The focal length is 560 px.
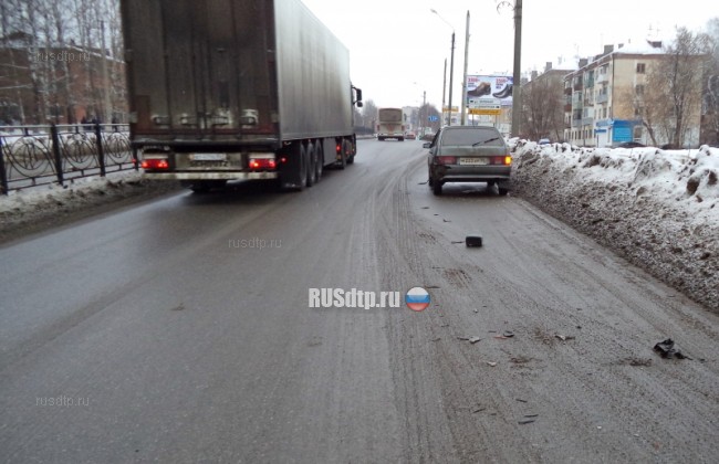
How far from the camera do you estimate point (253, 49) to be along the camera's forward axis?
1056cm

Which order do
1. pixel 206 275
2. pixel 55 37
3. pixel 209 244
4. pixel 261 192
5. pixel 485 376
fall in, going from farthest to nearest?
pixel 55 37
pixel 261 192
pixel 209 244
pixel 206 275
pixel 485 376

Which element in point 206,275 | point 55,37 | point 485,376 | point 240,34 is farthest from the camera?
point 55,37

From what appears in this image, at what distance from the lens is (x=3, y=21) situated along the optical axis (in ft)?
115

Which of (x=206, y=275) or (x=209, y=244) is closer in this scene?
(x=206, y=275)

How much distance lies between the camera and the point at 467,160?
12195 mm

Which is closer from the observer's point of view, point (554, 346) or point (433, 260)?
point (554, 346)

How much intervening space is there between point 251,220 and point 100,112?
40.4m

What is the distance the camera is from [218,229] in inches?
344

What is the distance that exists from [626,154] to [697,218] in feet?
14.1

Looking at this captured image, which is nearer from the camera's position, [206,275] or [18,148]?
[206,275]

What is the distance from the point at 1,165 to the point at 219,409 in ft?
31.9

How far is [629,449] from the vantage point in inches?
108

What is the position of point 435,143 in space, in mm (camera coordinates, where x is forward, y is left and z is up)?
(13508, -1819, 2137)

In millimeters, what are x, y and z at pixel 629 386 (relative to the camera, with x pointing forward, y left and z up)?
(3420, -1644, -938)

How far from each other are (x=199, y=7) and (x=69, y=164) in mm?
4922

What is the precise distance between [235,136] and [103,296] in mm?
6062

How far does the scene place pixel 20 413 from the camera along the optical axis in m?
3.14

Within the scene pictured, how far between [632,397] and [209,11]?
32.0ft

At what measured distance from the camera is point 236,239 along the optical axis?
7.95 meters

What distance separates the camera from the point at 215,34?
10484 mm

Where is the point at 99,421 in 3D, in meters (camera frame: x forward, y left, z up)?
(3.04, 1.41, -1.03)

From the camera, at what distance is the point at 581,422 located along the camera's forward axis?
301cm
